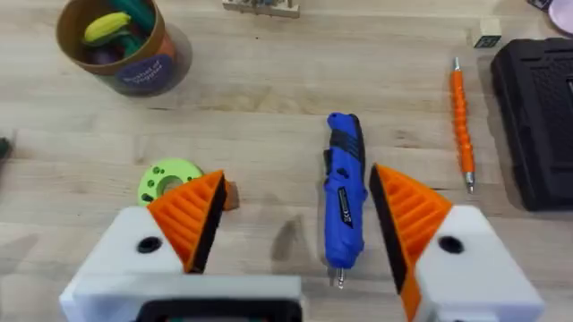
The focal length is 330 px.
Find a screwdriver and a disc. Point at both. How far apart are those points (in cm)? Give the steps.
Screwdriver: at (343, 183), depth ~ 41.2 cm
Disc: at (166, 178), depth ~ 44.8 cm
Difference in the image plane ~ 23.6 cm
Depth difference = 44.8 - 41.2 = 3.6 cm
Straight-line distance = sqrt(difference in the image plane**2 + depth difference**2) = sqrt(23.6**2 + 3.6**2) = 23.9 cm
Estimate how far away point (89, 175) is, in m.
0.469
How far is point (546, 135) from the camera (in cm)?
40.5
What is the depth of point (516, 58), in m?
0.441
